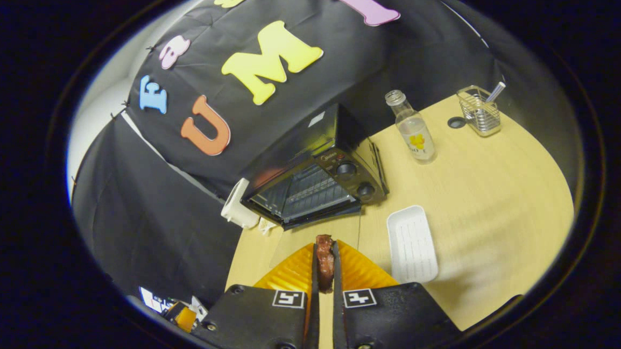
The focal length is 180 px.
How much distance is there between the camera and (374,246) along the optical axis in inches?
11.78

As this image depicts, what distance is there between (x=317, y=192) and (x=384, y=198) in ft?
0.613

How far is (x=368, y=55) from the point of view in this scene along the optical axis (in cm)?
43.7

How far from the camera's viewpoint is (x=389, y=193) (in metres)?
0.372

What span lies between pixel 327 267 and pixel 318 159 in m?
0.225

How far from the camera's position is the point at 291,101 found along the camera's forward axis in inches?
24.52

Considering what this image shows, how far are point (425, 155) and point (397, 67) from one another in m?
0.403

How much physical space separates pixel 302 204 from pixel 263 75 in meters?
0.570

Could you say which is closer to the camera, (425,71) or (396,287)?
(396,287)

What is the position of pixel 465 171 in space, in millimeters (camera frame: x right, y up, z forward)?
(317, 8, 247)

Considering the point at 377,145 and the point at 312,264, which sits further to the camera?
the point at 377,145

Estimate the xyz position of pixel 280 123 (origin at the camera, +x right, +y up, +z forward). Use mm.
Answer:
(-129, 246, 698)

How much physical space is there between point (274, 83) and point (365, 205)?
1.944 ft

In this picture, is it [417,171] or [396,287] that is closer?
[396,287]

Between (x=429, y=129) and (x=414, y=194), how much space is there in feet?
0.831

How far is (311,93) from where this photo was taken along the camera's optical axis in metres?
0.587

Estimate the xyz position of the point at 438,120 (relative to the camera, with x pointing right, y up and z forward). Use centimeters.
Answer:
(38.5, 19.0, 39.6)

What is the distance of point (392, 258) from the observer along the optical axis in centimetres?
23.8

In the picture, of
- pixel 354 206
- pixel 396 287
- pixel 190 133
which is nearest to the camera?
pixel 396 287

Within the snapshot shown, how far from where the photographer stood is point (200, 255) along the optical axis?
2.768 ft

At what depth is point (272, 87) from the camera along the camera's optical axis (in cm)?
59.2

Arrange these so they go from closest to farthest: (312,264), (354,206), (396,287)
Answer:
(396,287) < (312,264) < (354,206)

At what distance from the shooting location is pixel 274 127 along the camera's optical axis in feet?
2.346
